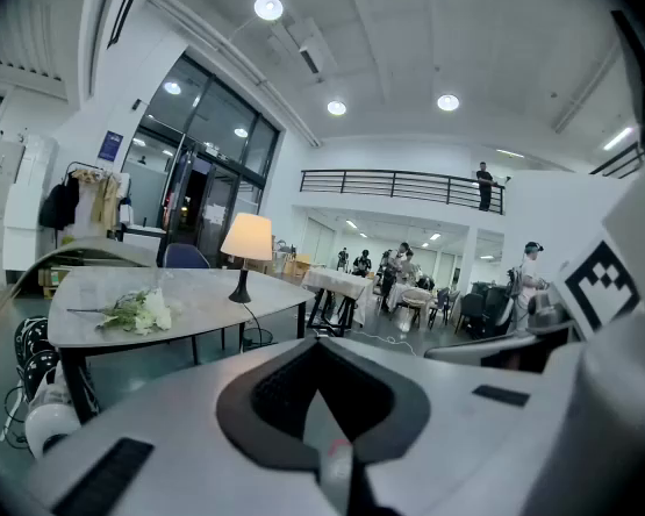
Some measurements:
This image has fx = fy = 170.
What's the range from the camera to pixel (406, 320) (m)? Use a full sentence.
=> Looking through the camera, pixel (406, 320) is about 2.98 m away.
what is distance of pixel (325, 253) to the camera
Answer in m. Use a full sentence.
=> Looking through the camera, pixel (325, 253) is about 6.22 m away.
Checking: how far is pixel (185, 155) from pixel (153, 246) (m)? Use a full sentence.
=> The direct distance between pixel (185, 155) and pixel (153, 246) works out to 1.93 m.
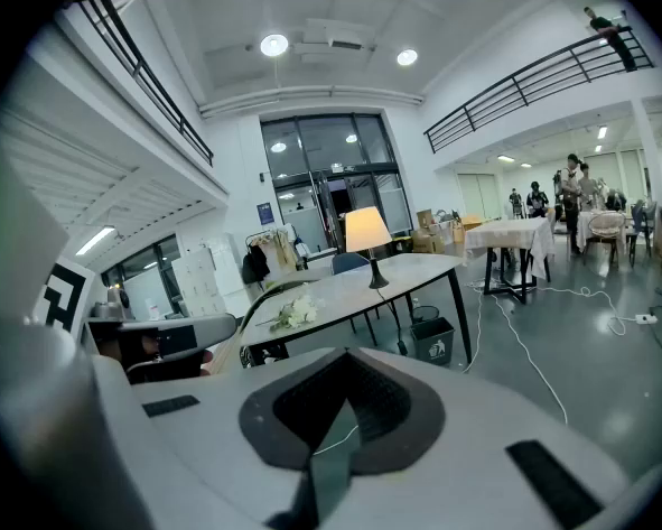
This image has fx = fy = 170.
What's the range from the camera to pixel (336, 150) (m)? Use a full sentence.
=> Looking through the camera, pixel (336, 150) is about 3.94 m away.
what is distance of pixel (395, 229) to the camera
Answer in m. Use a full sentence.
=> Looking through the camera, pixel (395, 229) is about 4.38 m away.
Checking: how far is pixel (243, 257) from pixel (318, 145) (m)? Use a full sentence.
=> The direct distance between pixel (243, 257) and pixel (318, 145) works out to 3.29 m.
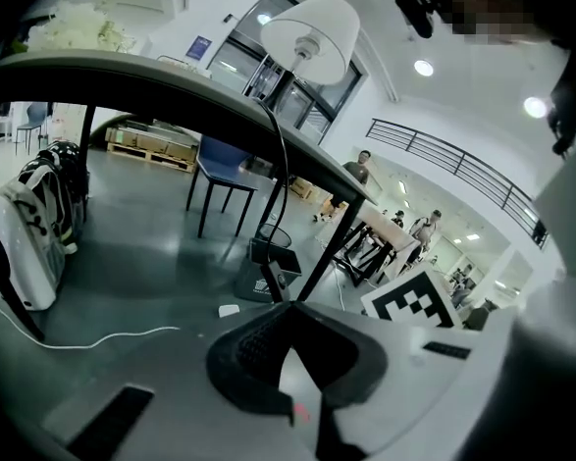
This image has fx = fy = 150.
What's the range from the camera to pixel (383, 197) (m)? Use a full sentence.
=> Looking through the camera, pixel (383, 197) is about 4.82 m away.
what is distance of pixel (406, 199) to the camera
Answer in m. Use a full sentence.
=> Looking through the camera, pixel (406, 199) is about 4.21 m away.
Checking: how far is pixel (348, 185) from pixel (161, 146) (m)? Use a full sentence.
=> The direct distance between pixel (348, 185) and pixel (161, 146) works out to 2.14 m.
